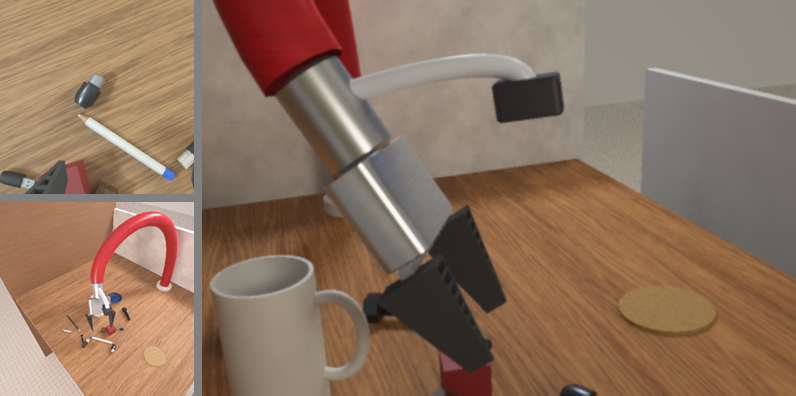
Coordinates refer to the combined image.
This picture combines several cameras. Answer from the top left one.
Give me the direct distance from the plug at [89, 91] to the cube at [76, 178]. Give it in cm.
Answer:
8.1 cm
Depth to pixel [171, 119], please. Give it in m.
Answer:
0.222 m
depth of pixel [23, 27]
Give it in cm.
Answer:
24.7 cm
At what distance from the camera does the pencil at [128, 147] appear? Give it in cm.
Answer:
21.3 cm
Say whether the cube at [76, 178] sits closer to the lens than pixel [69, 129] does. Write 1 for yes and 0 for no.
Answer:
1
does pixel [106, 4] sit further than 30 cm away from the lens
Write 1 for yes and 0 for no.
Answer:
0
